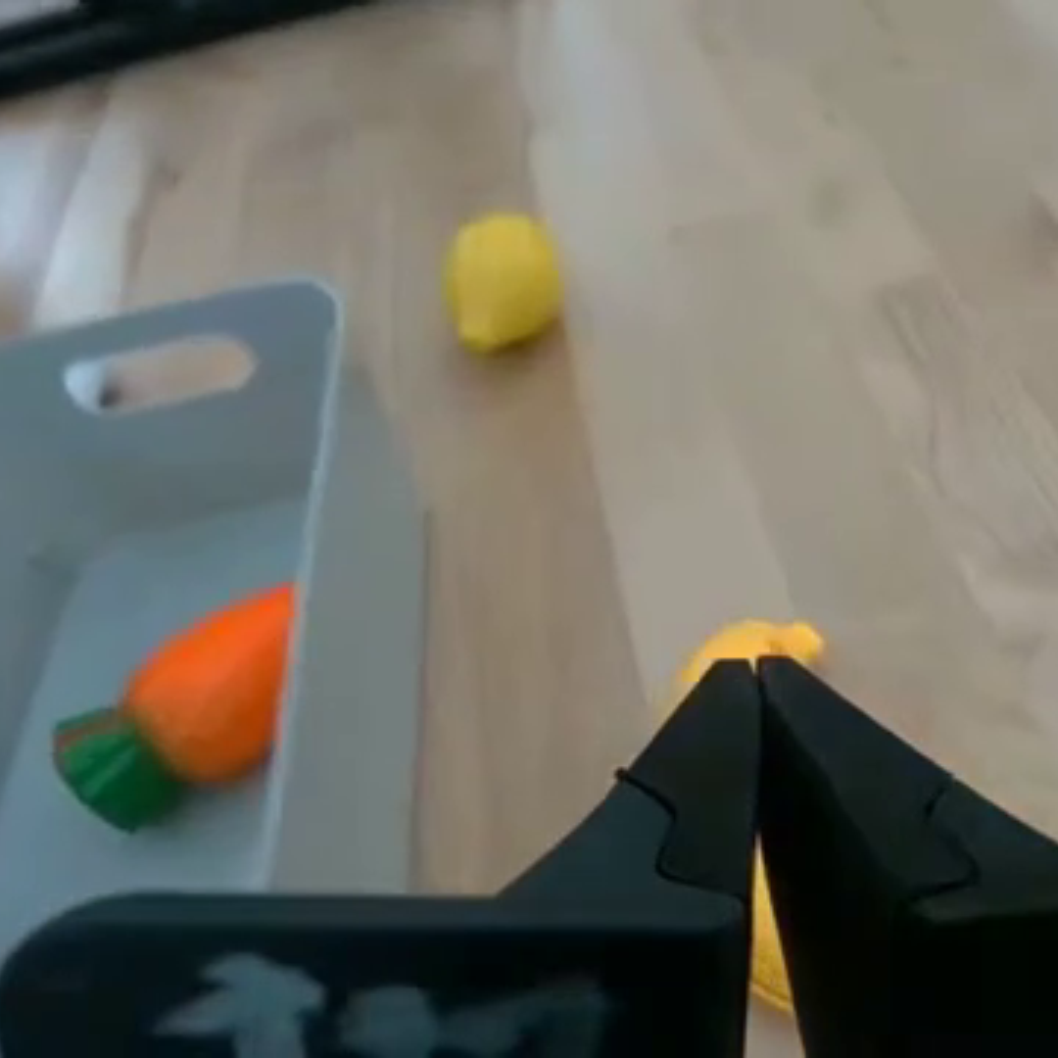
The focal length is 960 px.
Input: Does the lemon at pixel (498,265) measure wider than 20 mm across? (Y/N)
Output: Y.
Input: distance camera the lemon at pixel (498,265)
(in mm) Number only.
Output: 328
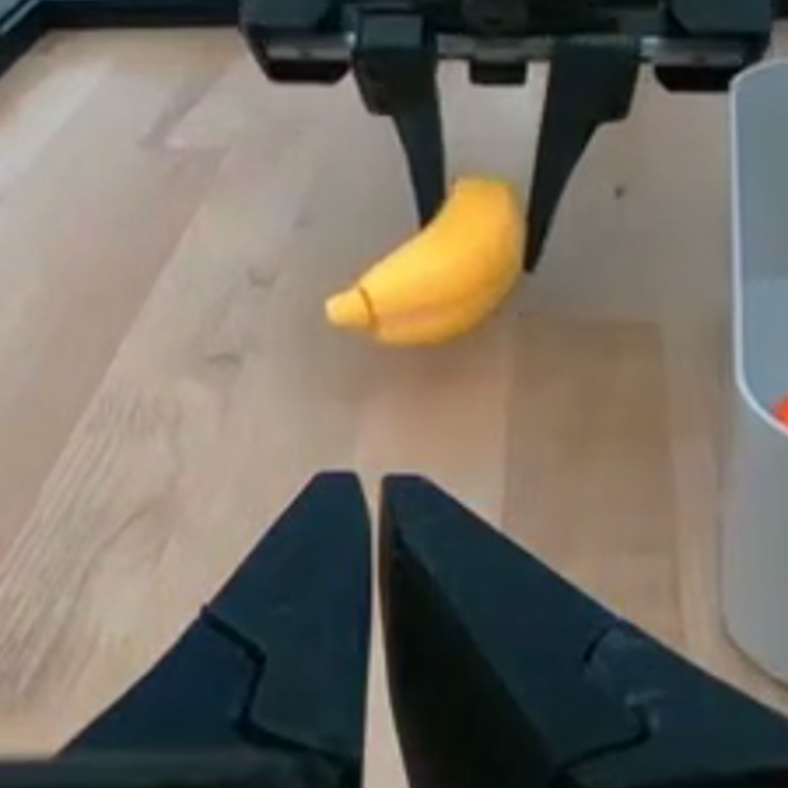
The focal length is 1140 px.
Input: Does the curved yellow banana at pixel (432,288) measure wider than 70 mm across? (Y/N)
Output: N.
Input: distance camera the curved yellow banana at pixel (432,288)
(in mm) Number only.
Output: 358
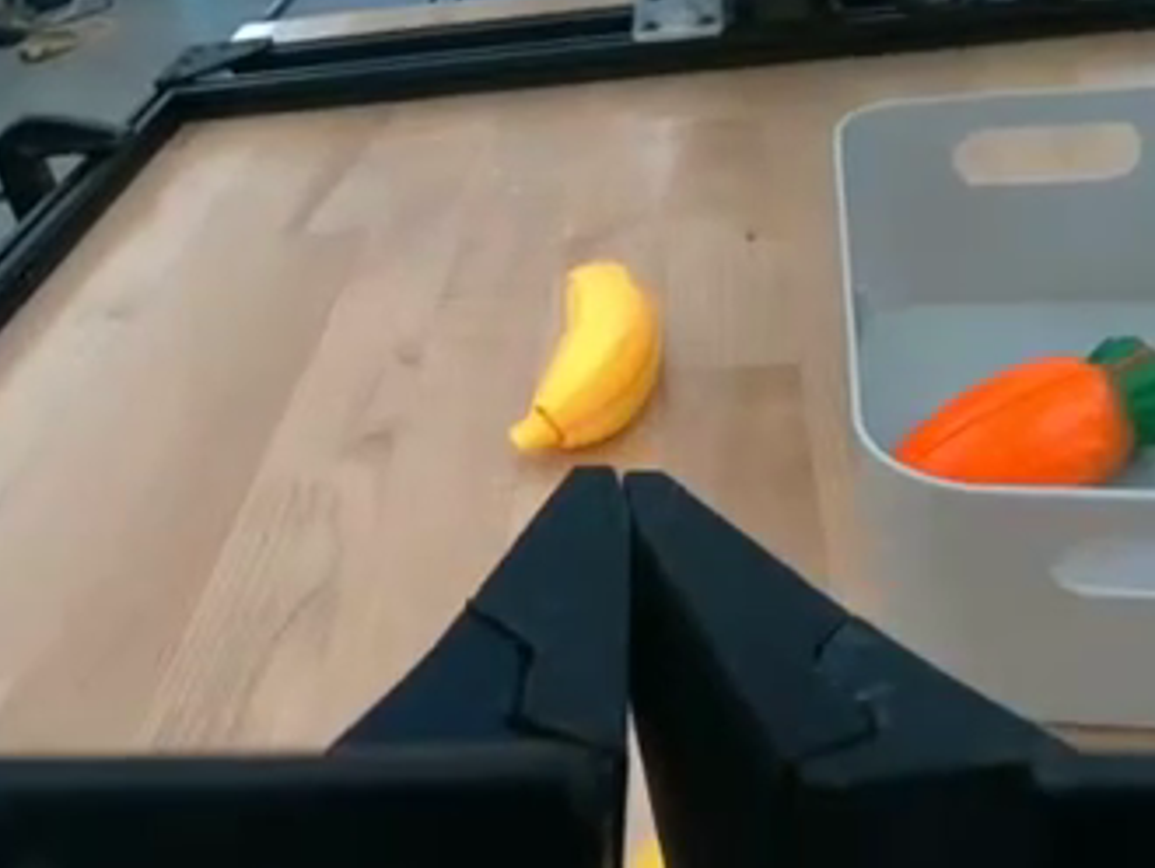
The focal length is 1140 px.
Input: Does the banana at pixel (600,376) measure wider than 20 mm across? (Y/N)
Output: Y.
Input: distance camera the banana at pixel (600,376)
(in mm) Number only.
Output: 370
